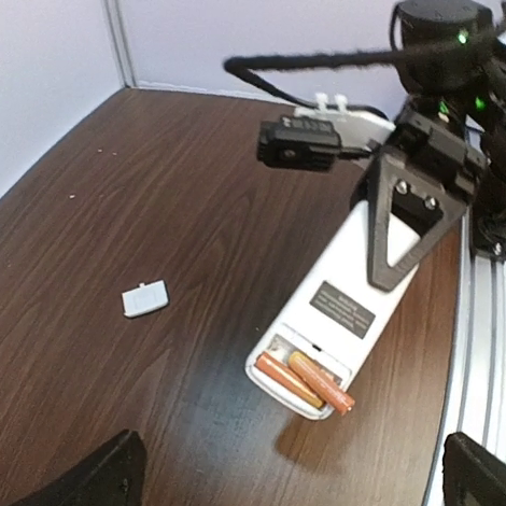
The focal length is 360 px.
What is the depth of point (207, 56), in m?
0.633
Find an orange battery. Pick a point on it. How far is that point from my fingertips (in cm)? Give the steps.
Where the fingertips would meet: at (293, 456), depth ≈ 9.3 cm
Orange battery: at (299, 363), depth ≈ 18.6 cm
Ahead = object depth - fingertip depth = 18.6 - 9.3 = 9.3 cm
Right of the fingertips ≈ 0.4 cm
Down from the fingertips ≈ -0.4 cm
Distance = √(ahead² + right² + down²) = √(9.3² + 0.4² + (-0.4)²) = 9.3 cm
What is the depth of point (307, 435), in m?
0.294
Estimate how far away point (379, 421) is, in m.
0.300
